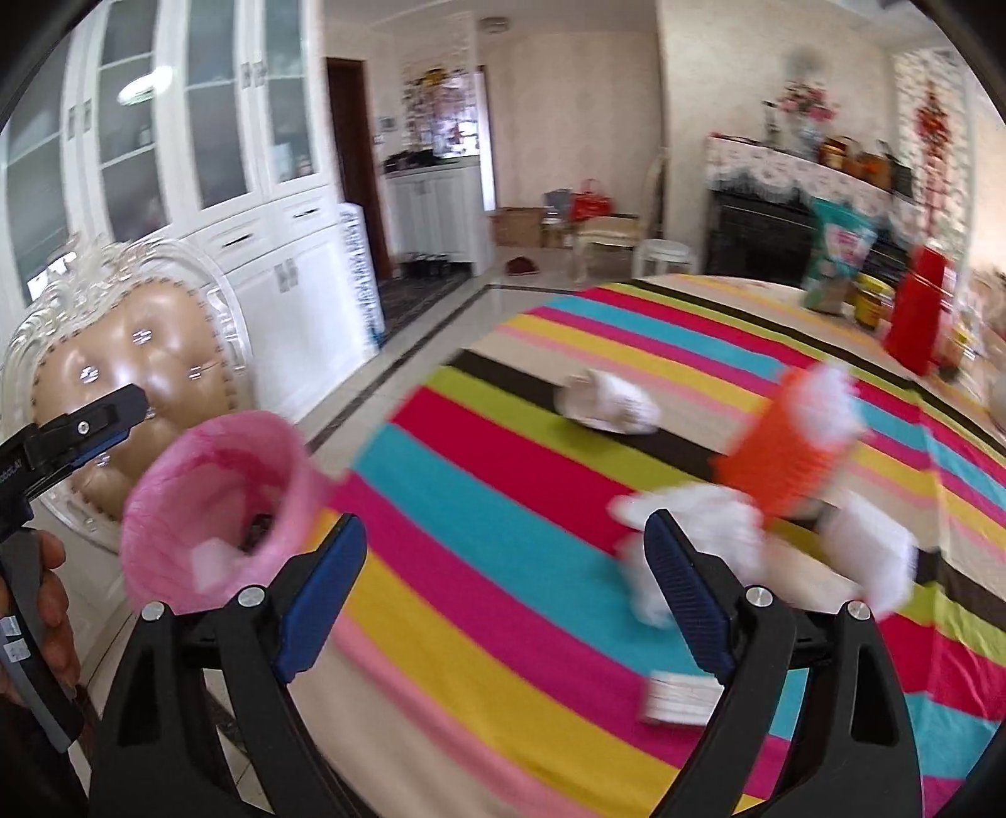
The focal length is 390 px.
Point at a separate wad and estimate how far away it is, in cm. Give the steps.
Pixel: (607, 409)
Opposite edges: (600, 430), (618, 376)
Size in the image = √((618 − 600)² + (430 − 376)²) = 57 px
Physical size ≈ 5.2 cm
Distance from the camera = focal length × physical size / size in the image = 390 × 5.2 / 57 = 35.6 cm
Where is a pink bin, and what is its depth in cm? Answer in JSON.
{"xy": [214, 510], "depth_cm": 37.6}
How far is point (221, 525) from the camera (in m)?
0.381
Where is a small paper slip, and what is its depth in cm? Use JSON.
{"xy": [683, 689], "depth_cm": 16.0}
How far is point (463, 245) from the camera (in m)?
3.029
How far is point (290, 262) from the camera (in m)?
1.421
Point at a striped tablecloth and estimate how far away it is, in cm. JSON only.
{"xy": [503, 567], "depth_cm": 25.7}
